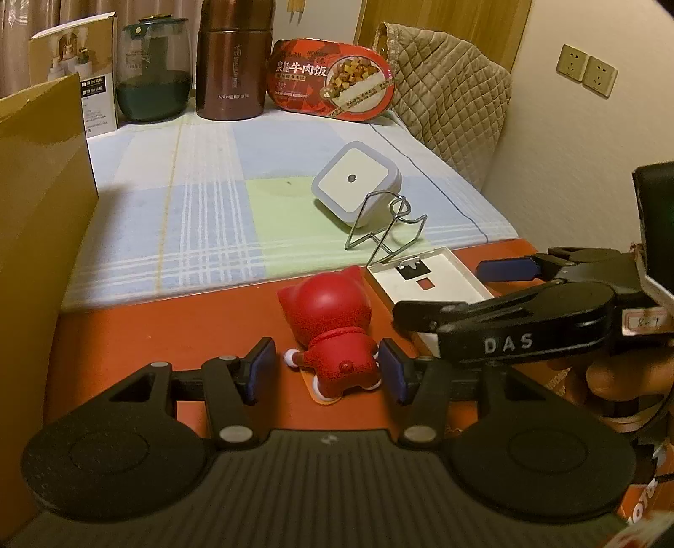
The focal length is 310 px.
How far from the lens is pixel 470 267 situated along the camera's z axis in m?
0.260

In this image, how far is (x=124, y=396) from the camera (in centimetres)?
7.1

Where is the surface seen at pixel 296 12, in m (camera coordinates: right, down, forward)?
(-0.097, -0.759, 0.705)

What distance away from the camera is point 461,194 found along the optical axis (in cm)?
36.0

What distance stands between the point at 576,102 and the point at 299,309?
845 mm

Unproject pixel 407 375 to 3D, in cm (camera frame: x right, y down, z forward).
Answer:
(2.7, 3.7, 10.2)

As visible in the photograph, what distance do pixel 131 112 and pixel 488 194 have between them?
92.8 cm

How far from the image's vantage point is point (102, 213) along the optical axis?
0.231m

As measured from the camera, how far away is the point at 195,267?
0.208m

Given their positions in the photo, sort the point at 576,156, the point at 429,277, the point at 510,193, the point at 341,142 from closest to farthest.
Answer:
the point at 429,277
the point at 341,142
the point at 576,156
the point at 510,193

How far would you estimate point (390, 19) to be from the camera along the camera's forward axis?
1.557 ft

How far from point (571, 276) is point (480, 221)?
0.603 feet

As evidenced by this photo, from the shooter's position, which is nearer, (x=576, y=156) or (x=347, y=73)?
(x=347, y=73)

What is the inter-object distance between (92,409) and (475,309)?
0.153 m

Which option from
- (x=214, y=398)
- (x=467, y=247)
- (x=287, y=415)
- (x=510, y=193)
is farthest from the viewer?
(x=510, y=193)

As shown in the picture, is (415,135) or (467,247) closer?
(467,247)

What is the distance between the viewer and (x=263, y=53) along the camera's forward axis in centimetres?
37.4

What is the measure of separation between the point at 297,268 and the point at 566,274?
182 mm

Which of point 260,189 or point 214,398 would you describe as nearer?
point 214,398

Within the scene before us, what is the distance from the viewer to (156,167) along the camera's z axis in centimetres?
29.5

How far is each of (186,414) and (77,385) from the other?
0.074 m

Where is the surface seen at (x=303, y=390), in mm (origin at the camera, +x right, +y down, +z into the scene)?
(-14, 66, 161)

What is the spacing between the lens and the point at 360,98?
449 mm
